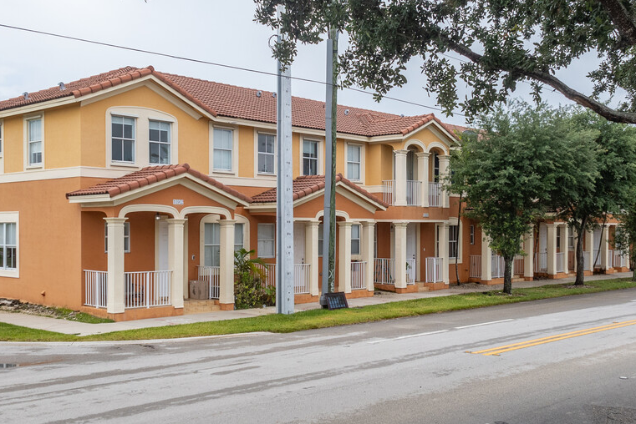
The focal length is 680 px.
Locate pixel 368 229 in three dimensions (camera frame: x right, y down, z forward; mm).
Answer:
(1872, 636, 25436)

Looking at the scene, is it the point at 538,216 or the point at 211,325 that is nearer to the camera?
the point at 211,325

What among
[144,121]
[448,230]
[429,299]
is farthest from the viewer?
[448,230]

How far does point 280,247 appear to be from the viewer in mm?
18635

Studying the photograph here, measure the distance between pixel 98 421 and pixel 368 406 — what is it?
3.40 m

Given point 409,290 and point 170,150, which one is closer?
point 170,150

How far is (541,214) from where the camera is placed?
28.2 metres

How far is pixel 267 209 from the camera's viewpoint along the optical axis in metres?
22.5

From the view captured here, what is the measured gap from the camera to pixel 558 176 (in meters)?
26.2

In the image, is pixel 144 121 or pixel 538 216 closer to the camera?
pixel 144 121

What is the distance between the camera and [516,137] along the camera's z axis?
83.7 feet

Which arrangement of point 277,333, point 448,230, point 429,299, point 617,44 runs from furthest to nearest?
point 448,230, point 429,299, point 277,333, point 617,44

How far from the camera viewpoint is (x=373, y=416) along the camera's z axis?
850 centimetres

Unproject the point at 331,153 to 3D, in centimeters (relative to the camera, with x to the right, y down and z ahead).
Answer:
(40, -176, 2024)

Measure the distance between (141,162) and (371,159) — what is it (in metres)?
11.0

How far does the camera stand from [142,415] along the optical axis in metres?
8.46

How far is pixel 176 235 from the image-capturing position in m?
19.1

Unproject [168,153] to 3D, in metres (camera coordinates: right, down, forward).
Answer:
(-4.65, -1.81, 20.97)

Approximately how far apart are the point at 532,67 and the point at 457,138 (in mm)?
19352

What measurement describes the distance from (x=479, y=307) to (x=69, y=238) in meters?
13.6

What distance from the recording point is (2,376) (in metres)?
11.1

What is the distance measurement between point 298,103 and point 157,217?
30.6ft

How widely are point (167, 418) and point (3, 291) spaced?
49.6 ft
